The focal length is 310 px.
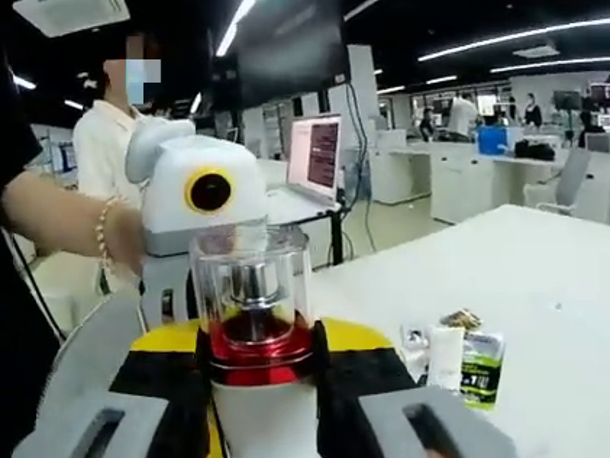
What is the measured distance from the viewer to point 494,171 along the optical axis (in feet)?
7.55

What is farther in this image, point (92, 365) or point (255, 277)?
point (92, 365)

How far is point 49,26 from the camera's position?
5.437 feet

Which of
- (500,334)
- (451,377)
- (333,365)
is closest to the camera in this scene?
(333,365)

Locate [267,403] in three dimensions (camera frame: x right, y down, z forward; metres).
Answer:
(-0.011, 0.061, 0.093)

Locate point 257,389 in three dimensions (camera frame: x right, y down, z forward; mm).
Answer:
(-14, 54, 91)

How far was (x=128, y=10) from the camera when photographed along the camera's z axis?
6.376 feet

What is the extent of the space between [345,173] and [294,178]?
3.35 m

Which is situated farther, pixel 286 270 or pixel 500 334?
pixel 500 334

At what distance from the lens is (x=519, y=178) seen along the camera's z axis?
241.5cm

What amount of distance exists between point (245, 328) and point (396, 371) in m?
0.05

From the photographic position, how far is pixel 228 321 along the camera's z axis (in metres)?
0.09

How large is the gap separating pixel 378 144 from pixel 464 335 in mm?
3668

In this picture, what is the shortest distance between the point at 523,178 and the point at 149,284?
126.92 inches

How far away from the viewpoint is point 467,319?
47.5cm

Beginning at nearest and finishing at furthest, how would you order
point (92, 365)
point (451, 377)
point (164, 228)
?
1. point (164, 228)
2. point (92, 365)
3. point (451, 377)

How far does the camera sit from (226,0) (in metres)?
2.48

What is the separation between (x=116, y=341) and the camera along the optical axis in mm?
285

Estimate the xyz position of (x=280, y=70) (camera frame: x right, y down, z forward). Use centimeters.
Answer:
(-6.0, -43.4, 76.0)

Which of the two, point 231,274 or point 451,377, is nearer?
point 231,274

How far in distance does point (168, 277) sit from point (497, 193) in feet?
9.55

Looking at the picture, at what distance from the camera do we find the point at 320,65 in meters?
0.61

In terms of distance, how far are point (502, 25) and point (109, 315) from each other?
562.0 centimetres
